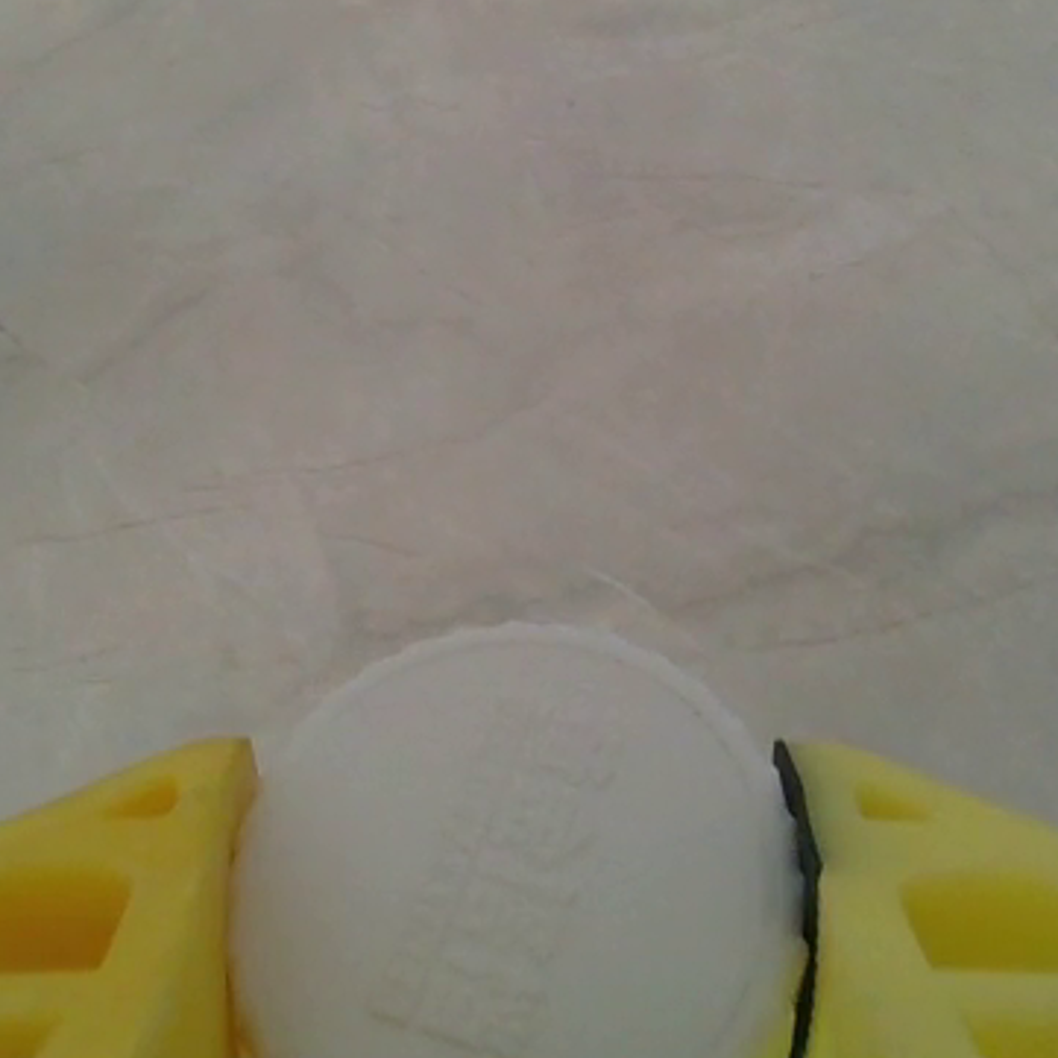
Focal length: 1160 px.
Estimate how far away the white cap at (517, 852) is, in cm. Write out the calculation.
True size ≈ 3.8 cm
Edges: (241, 852), (789, 852)
Size in the image = 789 - 241 = 548 px
Distance from the camera = focal length * true size / size in the image = 1160 * 3.8 / 548 = 8.0 cm
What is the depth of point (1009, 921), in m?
0.07
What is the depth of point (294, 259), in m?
0.29
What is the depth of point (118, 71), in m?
0.36
